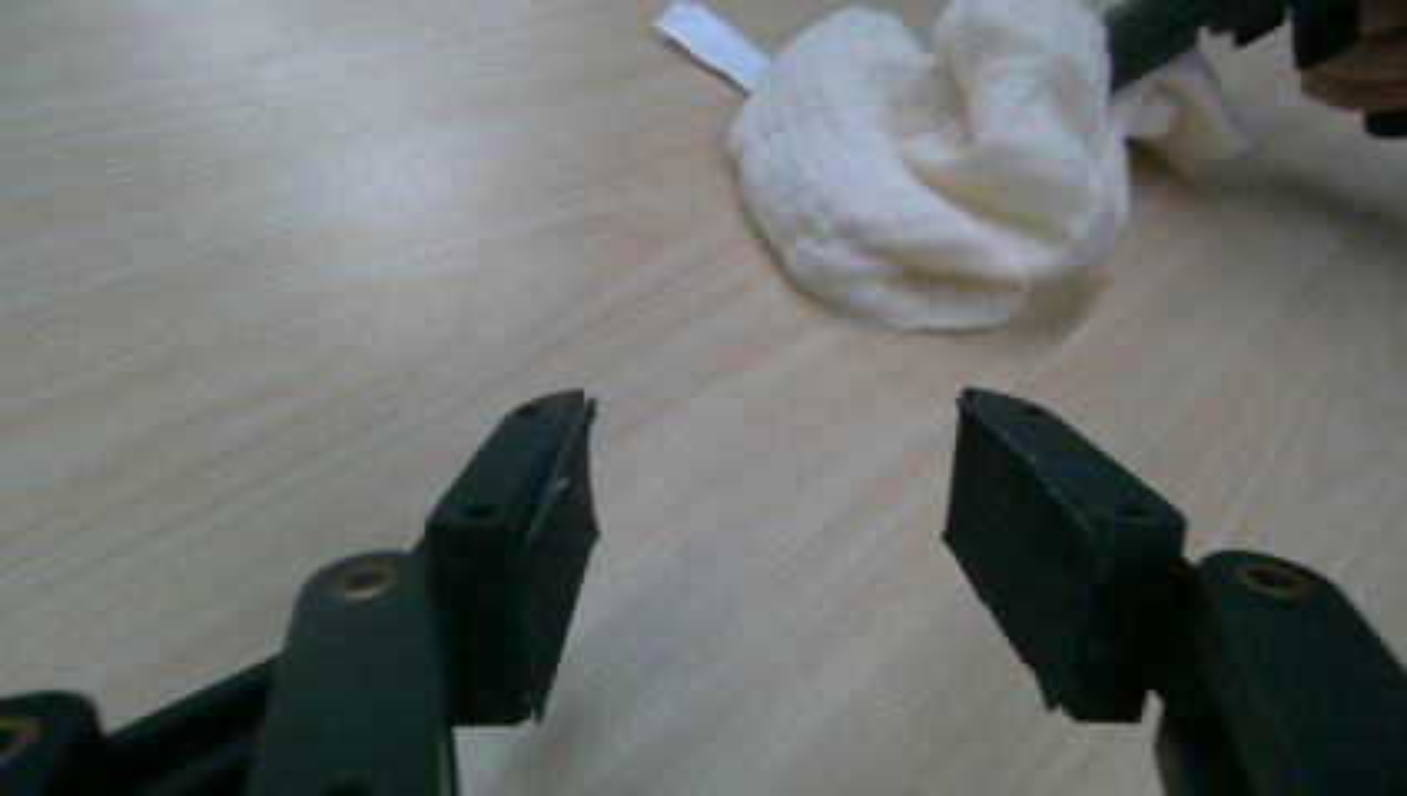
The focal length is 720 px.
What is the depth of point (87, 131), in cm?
20.4
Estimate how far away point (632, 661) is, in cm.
13.7
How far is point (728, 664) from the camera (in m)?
0.140
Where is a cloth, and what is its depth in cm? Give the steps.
Position in the image: (930, 157)
Opposite edges: (785, 260), (1104, 39)
Apparent size = sqrt((1104 - 785)**2 + (260 - 39)**2) = 388 px
Real size ~ 11.5 cm
Depth = focal length * real size / apparent size = 720 * 11.5 / 388 = 21.3 cm
